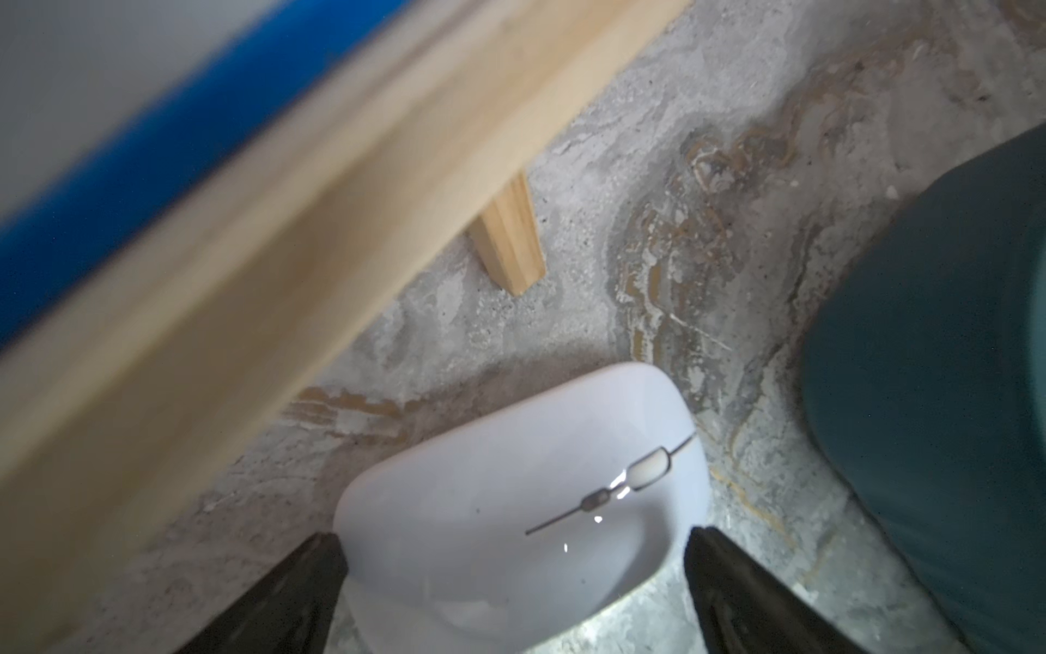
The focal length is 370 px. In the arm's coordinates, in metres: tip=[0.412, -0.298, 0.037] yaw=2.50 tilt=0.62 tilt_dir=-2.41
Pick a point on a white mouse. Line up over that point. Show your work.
White mouse: pixel (521, 497)
Where the gripper would land: (514, 540)
Offset right in the picture ≈ 0.000 m
Offset up in the picture ≈ 0.011 m
Picture right, in the arm's axes = (cos(yaw), sin(yaw)) = (cos(2.50), sin(2.50)) = (-0.801, 0.598)
Picture up, in the arm's axes = (-sin(yaw), cos(yaw)) = (-0.598, -0.801)
Move = offset right × picture right + offset up × picture up = 0.000 × (-0.801, 0.598) + 0.011 × (-0.598, -0.801) = (-0.007, -0.009) m
Goal = tip + move = (0.412, -0.298) + (-0.007, -0.009) = (0.405, -0.307) m
Distance to move = √((-0.007)² + (-0.009)²) = 0.011 m
Lined up already (within 0.02 m)? 0.011 < 0.02, so yes
